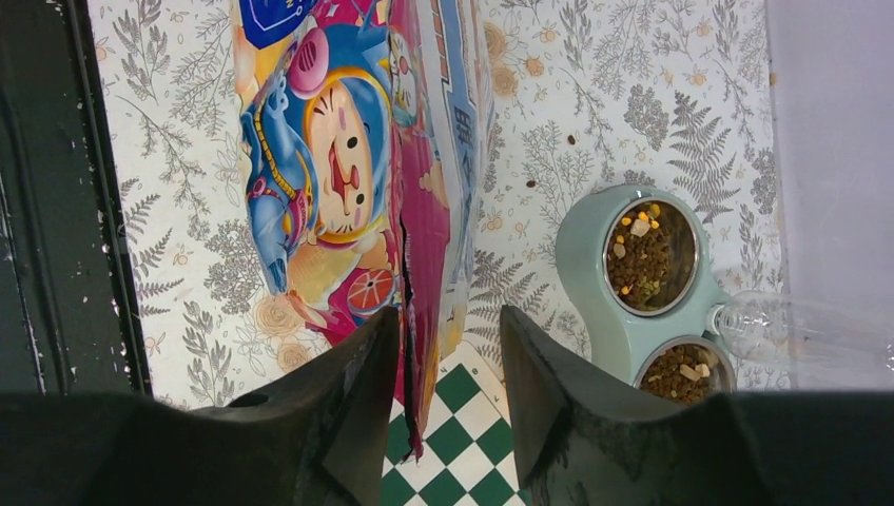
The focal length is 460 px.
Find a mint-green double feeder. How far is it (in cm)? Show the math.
Location: (635, 331)
Edges: (584, 321), (710, 273)
Size in the image = √((710 − 584)² + (321 − 273)²) = 135 px
Actual size ≈ 13.9 cm
Distance from the camera = focal length × actual size ÷ size in the image = 460 × 13.9 ÷ 135 = 47.4 cm
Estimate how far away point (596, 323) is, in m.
0.472
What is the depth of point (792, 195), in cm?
56.5
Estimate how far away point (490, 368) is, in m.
0.462
